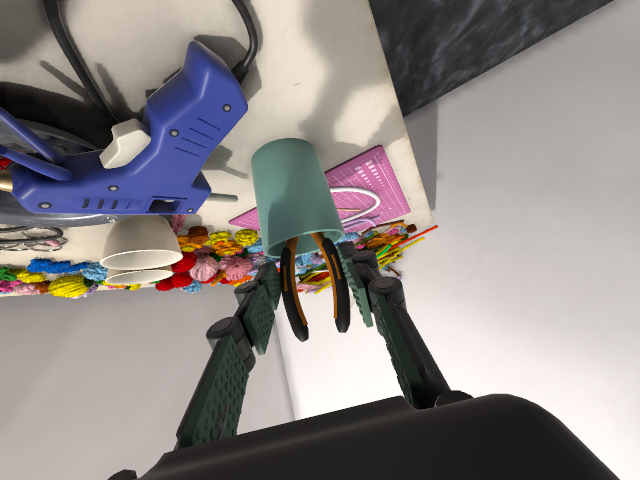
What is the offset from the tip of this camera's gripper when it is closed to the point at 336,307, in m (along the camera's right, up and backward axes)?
(0.020, -0.023, -0.005)

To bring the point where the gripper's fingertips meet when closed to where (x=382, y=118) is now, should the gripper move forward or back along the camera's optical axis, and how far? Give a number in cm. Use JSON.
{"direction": "forward", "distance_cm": 3.4}

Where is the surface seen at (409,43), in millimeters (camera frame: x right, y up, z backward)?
(218, 478, -570)

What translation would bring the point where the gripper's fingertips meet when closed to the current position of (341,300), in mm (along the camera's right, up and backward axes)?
(24, -18, -5)

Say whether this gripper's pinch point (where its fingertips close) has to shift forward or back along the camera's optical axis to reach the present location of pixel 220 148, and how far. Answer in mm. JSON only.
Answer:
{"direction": "forward", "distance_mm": 19}

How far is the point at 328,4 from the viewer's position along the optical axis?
0.374ft

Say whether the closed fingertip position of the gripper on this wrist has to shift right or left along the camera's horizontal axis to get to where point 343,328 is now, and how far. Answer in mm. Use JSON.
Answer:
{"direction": "right", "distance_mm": 24}

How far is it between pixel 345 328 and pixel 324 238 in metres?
0.07

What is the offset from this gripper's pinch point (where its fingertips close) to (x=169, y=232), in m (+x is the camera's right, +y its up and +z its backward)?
(-0.157, 0.035, -0.088)

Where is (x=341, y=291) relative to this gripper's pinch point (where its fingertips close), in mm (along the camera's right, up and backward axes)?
(24, -12, -7)

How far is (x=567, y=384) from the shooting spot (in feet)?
1.85

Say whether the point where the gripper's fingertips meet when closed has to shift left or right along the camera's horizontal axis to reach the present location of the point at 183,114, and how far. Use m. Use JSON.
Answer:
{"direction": "left", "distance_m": 0.060}

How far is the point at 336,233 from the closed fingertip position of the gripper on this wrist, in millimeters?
64

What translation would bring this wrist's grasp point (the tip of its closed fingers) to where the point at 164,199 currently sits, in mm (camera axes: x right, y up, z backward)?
(-95, 54, 13)

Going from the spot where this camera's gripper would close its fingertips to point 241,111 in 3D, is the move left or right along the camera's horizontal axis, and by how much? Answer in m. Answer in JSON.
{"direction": "left", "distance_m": 0.036}

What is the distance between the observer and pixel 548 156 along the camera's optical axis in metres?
0.63

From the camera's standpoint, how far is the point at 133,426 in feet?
1.66

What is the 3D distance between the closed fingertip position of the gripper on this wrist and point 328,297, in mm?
746
